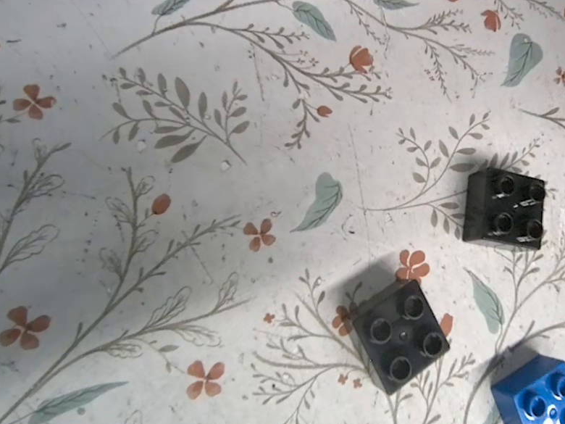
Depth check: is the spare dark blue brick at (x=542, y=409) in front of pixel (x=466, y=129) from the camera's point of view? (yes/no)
Yes
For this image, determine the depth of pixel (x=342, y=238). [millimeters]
212 millimeters
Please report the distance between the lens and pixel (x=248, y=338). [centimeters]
20.4 centimeters
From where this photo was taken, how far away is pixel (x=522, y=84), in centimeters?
23.1 centimeters
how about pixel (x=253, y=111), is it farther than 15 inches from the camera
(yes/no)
No
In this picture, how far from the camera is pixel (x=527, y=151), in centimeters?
22.8 centimeters
